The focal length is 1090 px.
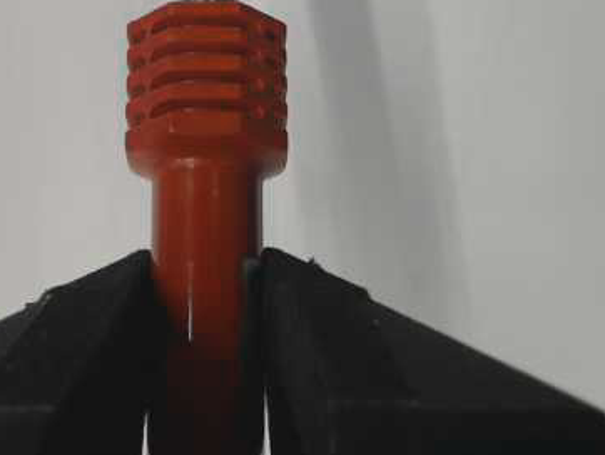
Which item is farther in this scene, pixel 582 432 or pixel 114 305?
pixel 114 305

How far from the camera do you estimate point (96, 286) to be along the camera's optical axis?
0.419 ft

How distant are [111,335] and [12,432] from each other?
3.3 centimetres

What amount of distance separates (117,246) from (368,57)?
6.6cm

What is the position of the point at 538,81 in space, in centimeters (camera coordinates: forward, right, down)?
(23.9, 5.1, -3.1)

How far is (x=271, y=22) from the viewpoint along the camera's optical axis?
0.157m

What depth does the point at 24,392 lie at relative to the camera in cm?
8.6

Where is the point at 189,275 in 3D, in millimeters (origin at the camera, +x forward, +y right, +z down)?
(149, -15, 7)

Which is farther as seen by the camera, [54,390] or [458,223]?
[458,223]

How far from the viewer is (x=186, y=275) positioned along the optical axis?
14.9 centimetres

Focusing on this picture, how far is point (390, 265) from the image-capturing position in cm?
23.2

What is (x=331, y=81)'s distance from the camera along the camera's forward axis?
0.230 m

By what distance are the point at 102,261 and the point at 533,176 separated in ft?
0.309

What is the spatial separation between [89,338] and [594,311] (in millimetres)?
162

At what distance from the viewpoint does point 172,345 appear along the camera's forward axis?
5.79 inches

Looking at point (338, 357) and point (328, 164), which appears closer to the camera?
point (338, 357)

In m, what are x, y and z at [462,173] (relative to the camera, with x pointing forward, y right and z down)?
(0.236, 0.034, -0.012)

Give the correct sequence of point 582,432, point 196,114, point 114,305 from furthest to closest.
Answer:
point 196,114
point 114,305
point 582,432

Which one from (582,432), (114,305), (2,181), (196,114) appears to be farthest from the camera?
(2,181)

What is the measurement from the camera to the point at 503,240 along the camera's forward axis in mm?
237

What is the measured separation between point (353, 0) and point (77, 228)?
2.95 inches

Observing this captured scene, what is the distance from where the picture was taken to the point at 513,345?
237 mm
